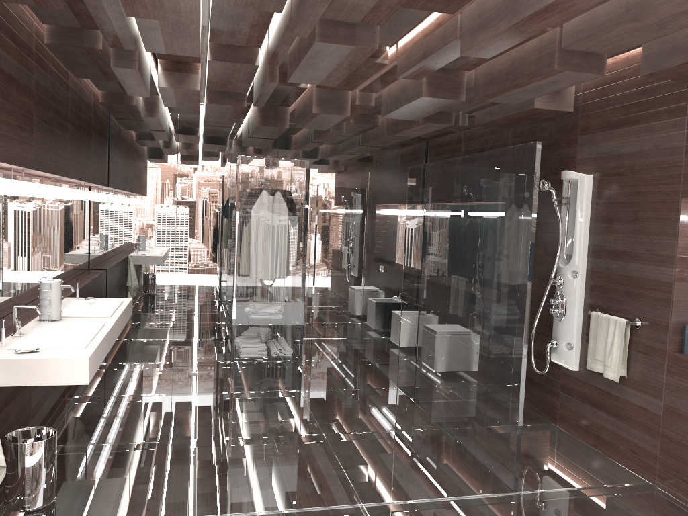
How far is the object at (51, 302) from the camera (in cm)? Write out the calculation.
Edges: (50, 279), (50, 321)
True size: about 26.1 cm
Size in pixels = 321 - 279 = 42 px
Focal length: about 600 px
Depth = focal length * true size / size in pixels = 600 * 26.1 / 42 = 372.9 cm
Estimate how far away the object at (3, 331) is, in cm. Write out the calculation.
Edges: (4, 319), (4, 346)
True size: about 13.9 cm
Size in pixels = 346 - 319 = 27 px
Depth = focal length * true size / size in pixels = 600 * 13.9 / 27 = 308.9 cm
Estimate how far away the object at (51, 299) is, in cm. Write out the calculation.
Edges: (50, 279), (49, 321)
True size: about 25.9 cm
Size in pixels = sqrt((50 - 49)^2 + (321 - 279)^2) = 42 px
Depth = focal length * true size / size in pixels = 600 * 25.9 / 42 = 370.0 cm
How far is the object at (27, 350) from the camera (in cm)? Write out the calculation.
Edges: (15, 351), (39, 350)
True size: about 12.0 cm
Size in pixels = sqrt((39 - 15)^2 + (351 - 350)^2) = 24 px
Depth = focal length * true size / size in pixels = 600 * 12.0 / 24 = 300.0 cm
